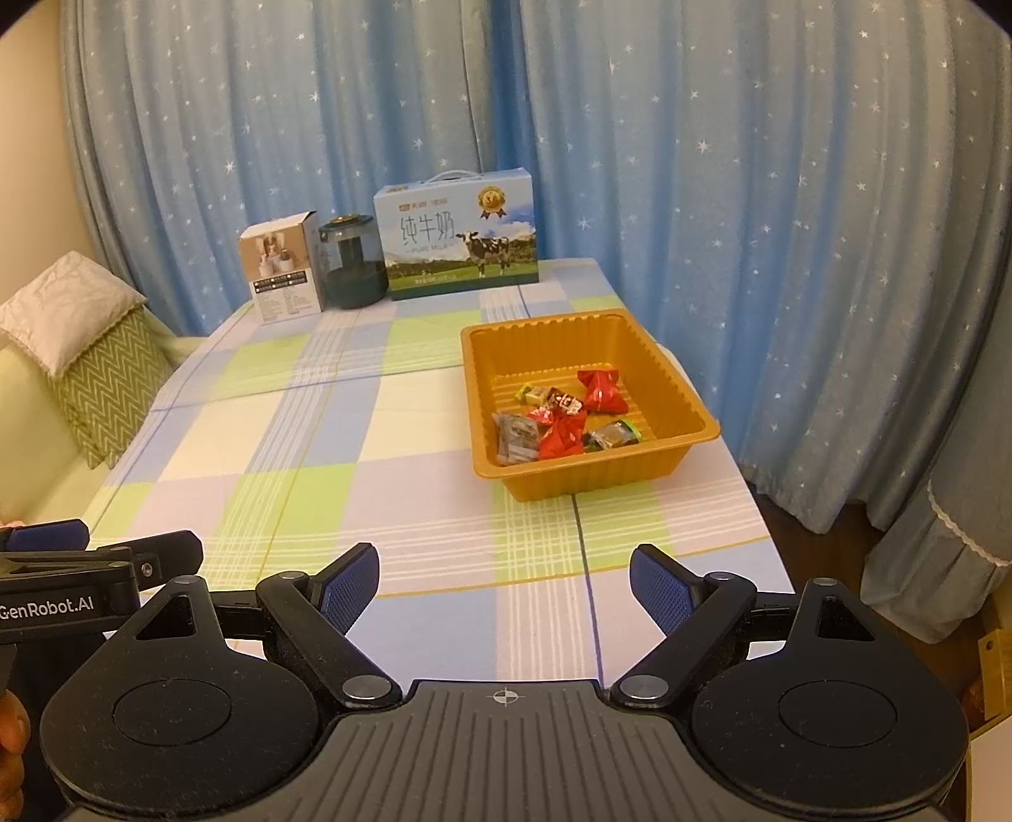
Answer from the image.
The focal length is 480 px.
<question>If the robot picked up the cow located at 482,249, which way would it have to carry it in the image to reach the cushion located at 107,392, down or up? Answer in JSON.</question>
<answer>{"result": "down"}</answer>
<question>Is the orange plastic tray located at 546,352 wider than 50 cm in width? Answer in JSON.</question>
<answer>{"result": false}</answer>
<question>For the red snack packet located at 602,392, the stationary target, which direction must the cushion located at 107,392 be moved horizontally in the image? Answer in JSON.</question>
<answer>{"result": "right"}</answer>
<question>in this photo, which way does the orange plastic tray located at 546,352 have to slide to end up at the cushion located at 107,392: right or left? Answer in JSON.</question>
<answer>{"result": "left"}</answer>
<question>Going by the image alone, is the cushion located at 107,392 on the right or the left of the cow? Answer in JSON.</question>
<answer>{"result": "left"}</answer>
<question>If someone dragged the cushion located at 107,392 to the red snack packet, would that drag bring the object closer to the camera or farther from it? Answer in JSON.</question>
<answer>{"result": "closer"}</answer>
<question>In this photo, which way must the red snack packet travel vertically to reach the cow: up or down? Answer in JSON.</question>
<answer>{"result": "up"}</answer>
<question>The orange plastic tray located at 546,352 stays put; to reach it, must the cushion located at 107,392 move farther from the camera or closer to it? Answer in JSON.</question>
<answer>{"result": "closer"}</answer>
